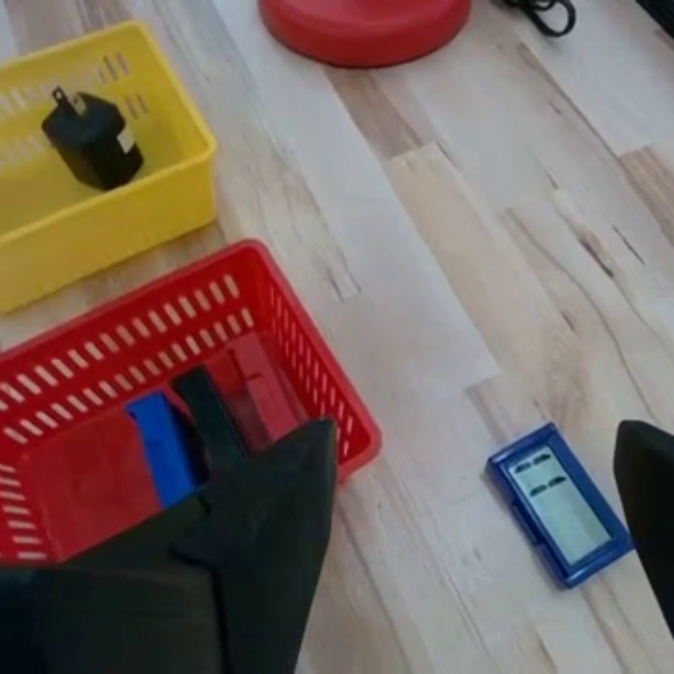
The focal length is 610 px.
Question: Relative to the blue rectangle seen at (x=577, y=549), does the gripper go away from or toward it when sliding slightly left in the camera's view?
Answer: away from

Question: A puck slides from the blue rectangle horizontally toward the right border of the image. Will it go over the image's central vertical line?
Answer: no

